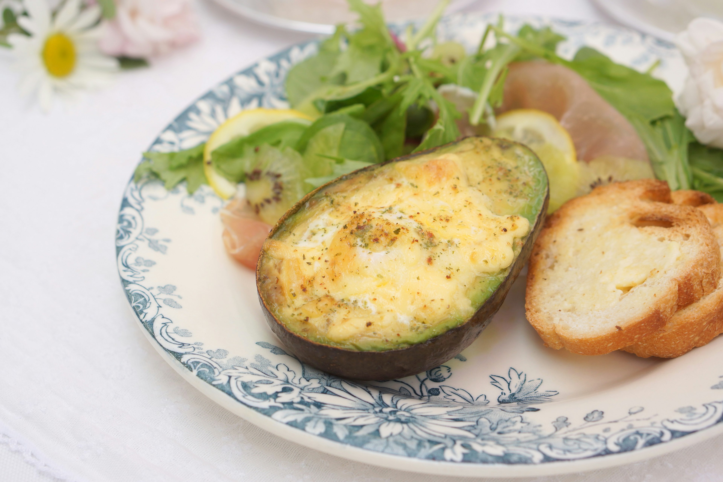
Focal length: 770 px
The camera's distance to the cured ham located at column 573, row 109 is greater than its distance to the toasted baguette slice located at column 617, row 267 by 2.3 inches.
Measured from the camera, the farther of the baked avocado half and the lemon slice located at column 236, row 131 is the lemon slice.
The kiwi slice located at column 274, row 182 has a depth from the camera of 11.4 inches.
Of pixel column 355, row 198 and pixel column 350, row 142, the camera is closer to pixel column 355, row 198.
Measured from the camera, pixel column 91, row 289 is 11.1 inches away.
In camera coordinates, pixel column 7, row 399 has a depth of 9.6 inches.
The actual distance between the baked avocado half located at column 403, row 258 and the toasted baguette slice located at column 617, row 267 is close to 3.0 inches.
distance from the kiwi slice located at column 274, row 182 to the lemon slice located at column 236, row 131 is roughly 1.5 inches
